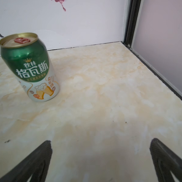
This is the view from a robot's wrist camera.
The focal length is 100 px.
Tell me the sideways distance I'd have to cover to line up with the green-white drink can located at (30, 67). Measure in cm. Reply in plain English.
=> It comes to 10.9 centimetres left.
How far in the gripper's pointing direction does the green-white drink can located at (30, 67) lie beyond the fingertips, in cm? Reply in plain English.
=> It's 9.6 centimetres.
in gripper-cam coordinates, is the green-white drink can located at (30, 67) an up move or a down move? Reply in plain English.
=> Move the hand up.
